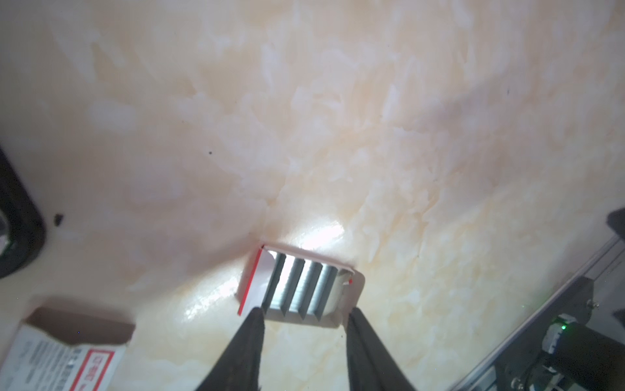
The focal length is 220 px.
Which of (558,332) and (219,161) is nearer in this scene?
(219,161)

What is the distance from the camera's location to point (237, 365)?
6.4 cm

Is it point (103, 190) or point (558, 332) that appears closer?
point (103, 190)

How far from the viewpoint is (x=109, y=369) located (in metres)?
0.102

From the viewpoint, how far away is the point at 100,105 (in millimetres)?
95

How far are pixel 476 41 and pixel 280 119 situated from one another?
0.556 ft

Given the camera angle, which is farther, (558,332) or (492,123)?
(558,332)

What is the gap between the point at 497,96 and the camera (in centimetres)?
18.7

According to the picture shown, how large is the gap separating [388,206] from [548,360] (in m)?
0.314

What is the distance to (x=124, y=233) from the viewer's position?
0.345 ft

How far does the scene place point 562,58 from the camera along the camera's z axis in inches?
8.39

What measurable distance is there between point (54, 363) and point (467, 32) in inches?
11.87

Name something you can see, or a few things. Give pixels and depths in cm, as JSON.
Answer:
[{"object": "staples", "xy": [301, 287], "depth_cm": 14.4}, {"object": "open tray", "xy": [253, 281], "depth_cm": 12.8}]

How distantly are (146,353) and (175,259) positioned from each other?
5.1cm

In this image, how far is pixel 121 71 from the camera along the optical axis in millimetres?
96

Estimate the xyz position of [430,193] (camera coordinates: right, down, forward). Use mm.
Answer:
(101, -1, 176)

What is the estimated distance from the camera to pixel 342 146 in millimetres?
141

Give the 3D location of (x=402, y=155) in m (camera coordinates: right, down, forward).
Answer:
(0.072, -0.027, 0.159)
